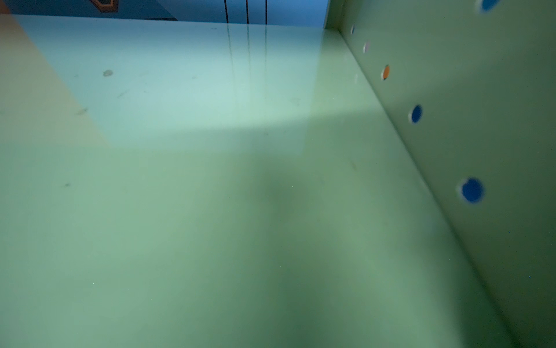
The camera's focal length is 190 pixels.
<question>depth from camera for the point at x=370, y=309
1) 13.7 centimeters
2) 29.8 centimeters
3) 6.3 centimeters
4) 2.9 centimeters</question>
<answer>1</answer>
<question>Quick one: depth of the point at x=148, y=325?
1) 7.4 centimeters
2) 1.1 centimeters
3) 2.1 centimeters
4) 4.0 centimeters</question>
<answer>1</answer>
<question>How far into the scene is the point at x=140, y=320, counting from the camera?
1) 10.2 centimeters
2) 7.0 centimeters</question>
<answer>2</answer>
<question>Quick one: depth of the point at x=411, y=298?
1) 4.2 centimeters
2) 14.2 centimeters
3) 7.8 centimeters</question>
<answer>2</answer>
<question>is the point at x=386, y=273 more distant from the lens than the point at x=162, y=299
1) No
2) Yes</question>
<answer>2</answer>
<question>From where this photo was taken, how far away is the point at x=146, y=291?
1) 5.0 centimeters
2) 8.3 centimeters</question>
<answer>2</answer>
